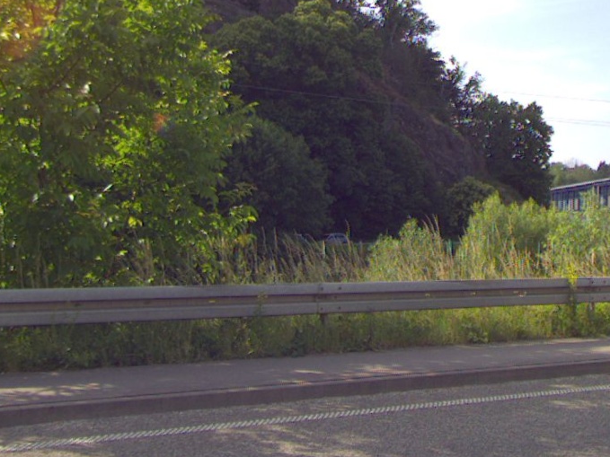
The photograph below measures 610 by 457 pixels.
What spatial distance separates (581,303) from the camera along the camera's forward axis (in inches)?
447

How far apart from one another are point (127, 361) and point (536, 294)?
5.72m

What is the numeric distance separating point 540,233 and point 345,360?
83.7 feet

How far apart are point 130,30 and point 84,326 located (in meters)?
2.84

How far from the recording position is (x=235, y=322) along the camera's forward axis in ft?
29.4

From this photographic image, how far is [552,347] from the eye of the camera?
8797 millimetres

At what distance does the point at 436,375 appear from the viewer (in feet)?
25.0

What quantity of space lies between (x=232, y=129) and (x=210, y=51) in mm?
2382

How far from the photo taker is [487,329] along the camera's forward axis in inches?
402

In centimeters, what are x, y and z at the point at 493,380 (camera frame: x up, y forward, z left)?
(-124, 755, -159)

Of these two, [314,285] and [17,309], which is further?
[314,285]

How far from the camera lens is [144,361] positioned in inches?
298

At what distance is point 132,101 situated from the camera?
11509 millimetres

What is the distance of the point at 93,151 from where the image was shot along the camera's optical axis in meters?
9.17

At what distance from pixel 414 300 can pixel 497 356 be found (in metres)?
2.12

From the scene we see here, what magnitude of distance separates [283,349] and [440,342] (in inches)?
70.9

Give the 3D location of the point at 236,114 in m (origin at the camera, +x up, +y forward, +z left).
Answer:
(1.38, 11.07, 0.86)

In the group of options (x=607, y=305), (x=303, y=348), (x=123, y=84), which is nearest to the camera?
(x=303, y=348)

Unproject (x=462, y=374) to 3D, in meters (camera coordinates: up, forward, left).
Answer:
(-1.23, 7.79, -1.37)

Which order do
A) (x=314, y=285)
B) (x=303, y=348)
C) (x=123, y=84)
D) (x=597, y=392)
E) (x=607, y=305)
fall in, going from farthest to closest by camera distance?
(x=607, y=305) > (x=123, y=84) > (x=314, y=285) > (x=303, y=348) > (x=597, y=392)

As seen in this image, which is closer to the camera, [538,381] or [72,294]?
[538,381]

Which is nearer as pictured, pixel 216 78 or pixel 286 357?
pixel 286 357

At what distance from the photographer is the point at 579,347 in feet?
29.3
